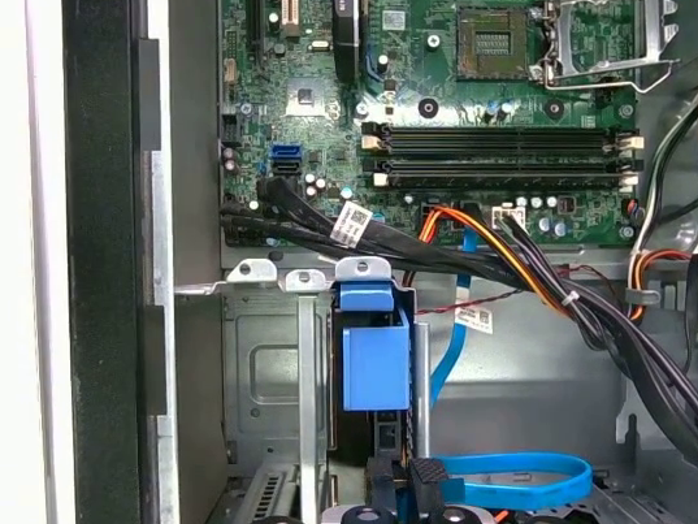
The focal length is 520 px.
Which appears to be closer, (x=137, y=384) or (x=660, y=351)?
(x=137, y=384)

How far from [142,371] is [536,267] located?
0.185 m

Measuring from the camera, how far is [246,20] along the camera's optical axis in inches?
11.96

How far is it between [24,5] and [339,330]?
12.26 inches

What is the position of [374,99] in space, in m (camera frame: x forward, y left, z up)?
(0.305, -0.015, 0.095)

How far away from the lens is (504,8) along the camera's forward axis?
30.4 centimetres

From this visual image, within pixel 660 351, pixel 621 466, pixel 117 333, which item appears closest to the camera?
pixel 117 333

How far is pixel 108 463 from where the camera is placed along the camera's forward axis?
0.144 m

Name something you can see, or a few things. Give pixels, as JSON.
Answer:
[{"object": "curved blue cable", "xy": [528, 496]}]

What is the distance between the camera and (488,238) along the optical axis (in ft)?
0.841

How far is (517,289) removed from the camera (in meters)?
0.256

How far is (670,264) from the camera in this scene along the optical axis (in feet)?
0.865

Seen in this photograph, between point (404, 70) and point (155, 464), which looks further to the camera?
point (404, 70)

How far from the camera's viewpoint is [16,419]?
1.053ft

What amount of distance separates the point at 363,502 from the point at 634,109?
27.6 centimetres

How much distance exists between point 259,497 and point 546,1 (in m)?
0.324

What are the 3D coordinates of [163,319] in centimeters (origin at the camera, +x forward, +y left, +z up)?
(15.1, 5.4, -1.7)

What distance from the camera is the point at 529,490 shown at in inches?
6.20
